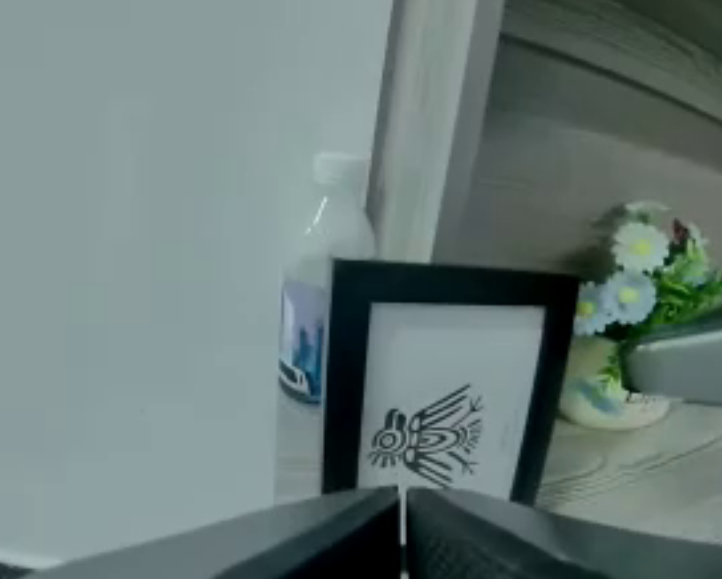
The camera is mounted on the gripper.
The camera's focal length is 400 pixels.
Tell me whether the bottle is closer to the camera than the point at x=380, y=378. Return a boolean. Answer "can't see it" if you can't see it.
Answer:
False
